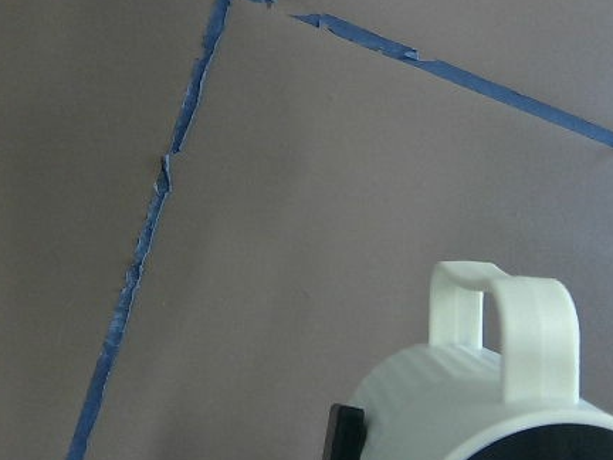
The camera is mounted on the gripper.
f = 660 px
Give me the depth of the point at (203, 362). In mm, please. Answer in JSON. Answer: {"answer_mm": 414}
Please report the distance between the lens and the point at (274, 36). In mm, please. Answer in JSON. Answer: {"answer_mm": 389}
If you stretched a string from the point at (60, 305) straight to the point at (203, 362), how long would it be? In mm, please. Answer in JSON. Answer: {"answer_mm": 92}
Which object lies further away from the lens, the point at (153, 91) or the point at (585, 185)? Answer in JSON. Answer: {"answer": "point at (585, 185)"}
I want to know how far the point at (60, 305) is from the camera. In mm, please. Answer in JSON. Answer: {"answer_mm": 386}
